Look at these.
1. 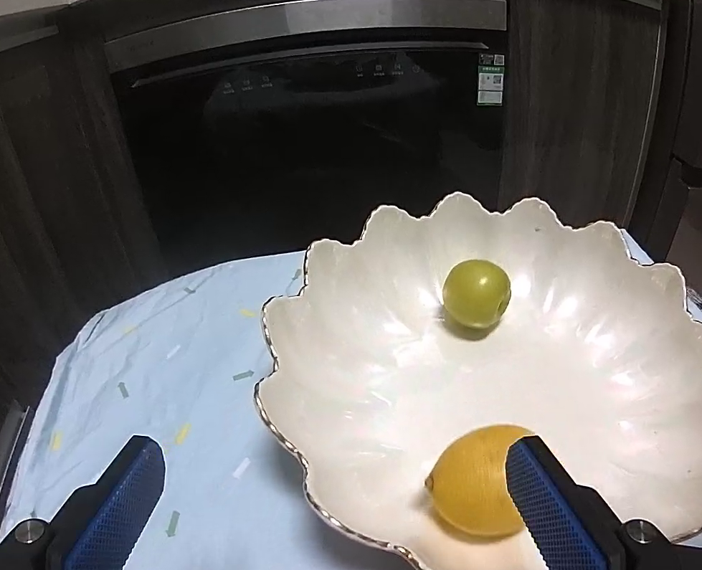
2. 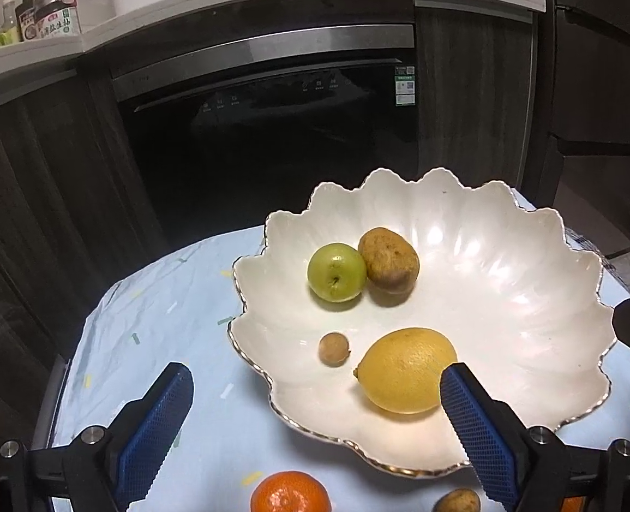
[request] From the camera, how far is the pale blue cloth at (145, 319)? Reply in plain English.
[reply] The picture puts the pale blue cloth at (145, 319) at a depth of 29.6cm.
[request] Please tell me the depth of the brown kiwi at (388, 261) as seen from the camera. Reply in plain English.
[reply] The distance from the camera to the brown kiwi at (388, 261) is 26.9cm.
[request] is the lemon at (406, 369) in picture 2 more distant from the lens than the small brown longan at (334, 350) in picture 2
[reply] no
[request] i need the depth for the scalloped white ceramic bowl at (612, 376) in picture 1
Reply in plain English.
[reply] The scene depth at the scalloped white ceramic bowl at (612, 376) in picture 1 is 26.4cm.
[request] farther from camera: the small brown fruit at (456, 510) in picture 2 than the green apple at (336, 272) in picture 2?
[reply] no
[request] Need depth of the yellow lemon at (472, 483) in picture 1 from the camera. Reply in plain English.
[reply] The distance between the camera and the yellow lemon at (472, 483) in picture 1 comes out to 17.3cm.
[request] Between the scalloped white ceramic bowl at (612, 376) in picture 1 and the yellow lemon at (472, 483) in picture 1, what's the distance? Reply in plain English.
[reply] The yellow lemon at (472, 483) in picture 1 lies at a distance from the scalloped white ceramic bowl at (612, 376) in picture 1 of about 16.0cm.
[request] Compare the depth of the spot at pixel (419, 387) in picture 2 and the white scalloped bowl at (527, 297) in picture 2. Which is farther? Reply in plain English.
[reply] Comparing the white scalloped bowl at (527, 297) in picture 2 and the spot at pixel (419, 387) in picture 2, the more distant object is the white scalloped bowl at (527, 297) in picture 2.
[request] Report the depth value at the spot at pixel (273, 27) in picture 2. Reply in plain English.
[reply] The estimated depth of the spot at pixel (273, 27) in picture 2 from the camera is 49.9cm.
